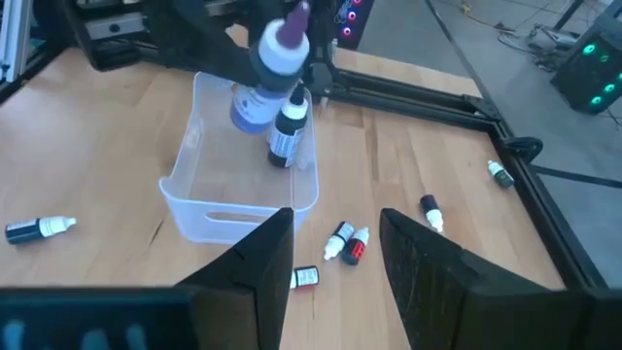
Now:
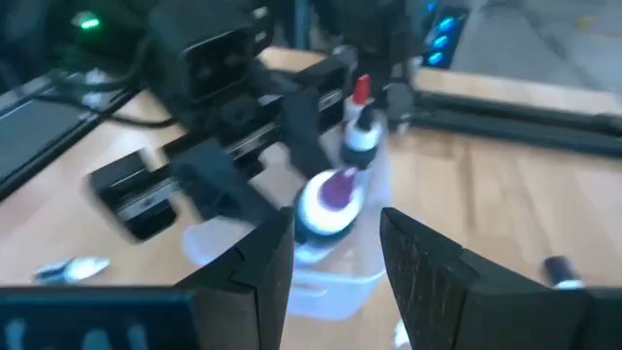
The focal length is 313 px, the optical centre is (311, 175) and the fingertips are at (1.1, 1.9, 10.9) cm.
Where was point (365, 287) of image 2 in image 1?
[298, 216]
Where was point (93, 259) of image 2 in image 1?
[63, 217]
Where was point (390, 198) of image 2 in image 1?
[316, 158]
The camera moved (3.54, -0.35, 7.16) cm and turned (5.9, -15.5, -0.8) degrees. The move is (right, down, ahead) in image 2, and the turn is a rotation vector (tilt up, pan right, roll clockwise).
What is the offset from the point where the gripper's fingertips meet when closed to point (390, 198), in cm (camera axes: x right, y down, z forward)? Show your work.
In image 1: (316, 158)
Lens distortion: small
Corrected for the turn = (316, 158) rotated by (-5.9, 15.5, 0.8) degrees = (403, 191)
Shift in x = 403 − 390 = 13 px
Pixels from centre = 403 − 311 = 92 px
Depth = (focal length × move right − pixels from centre × move ahead) / shift = (313 × 3.54 − 92 × 7.16) / 13 = (1108.02 − 658.72) / 13 = 449.3 / 13 = 34.6 cm
Right of the camera = (x − centre x) × depth / focal length = (390 − 311) × 34.6 / 313 = 8.7 cm
Down from the camera = (y − centre y) × depth / focal length = (198 − 175) × 34.6 / 313 = 2.5 cm
Offset = (right, down, depth) − fingertips = (8.7, 2.5, 34.6) − (1.1, 1.9, 10.9) = (7.6, 0.6, 23.7) cm
Would closing now pinch that exact spot? no
